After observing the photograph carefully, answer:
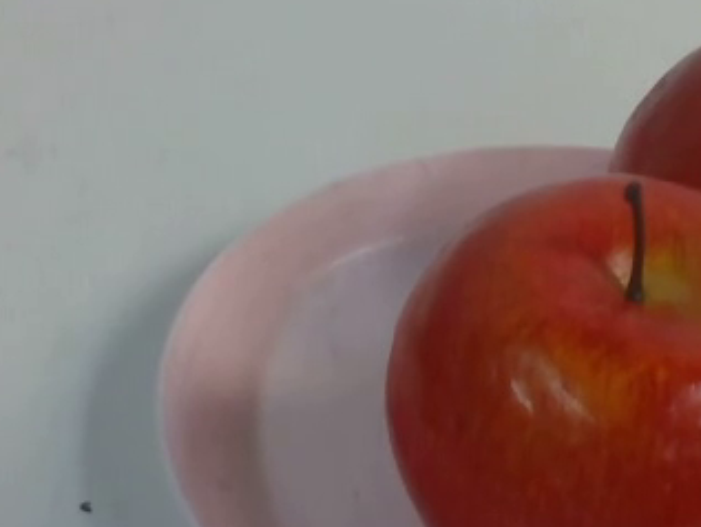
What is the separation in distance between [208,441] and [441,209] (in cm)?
9.5

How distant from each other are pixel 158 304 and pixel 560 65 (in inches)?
6.43

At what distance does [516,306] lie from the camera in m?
0.213

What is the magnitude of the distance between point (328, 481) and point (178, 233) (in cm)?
9.9

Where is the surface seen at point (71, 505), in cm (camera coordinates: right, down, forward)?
(-5.8, 5.1, 27.4)

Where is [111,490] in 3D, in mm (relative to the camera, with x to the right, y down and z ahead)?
(-50, 48, 277)

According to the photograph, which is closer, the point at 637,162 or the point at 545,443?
the point at 545,443

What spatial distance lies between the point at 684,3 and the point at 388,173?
16.7 centimetres

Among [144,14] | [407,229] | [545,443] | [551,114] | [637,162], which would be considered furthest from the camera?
[144,14]

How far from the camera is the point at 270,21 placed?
1.458 feet

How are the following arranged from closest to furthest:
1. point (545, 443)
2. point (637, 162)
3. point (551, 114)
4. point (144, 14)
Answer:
point (545, 443)
point (637, 162)
point (551, 114)
point (144, 14)

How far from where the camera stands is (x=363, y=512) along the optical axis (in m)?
0.272

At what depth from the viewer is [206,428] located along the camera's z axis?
0.283 m

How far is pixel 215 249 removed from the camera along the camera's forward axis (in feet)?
1.132

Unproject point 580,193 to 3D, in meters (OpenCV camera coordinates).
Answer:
(0.040, -0.012, 0.236)

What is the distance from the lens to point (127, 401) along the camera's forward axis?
0.299 metres

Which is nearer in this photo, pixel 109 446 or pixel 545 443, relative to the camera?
pixel 545 443

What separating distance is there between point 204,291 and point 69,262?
0.057 m

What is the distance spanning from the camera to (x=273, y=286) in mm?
316

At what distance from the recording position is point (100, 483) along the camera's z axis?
0.915ft

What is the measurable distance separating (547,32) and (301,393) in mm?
189

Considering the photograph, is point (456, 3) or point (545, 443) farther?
point (456, 3)

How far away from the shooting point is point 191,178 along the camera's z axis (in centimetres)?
37.1
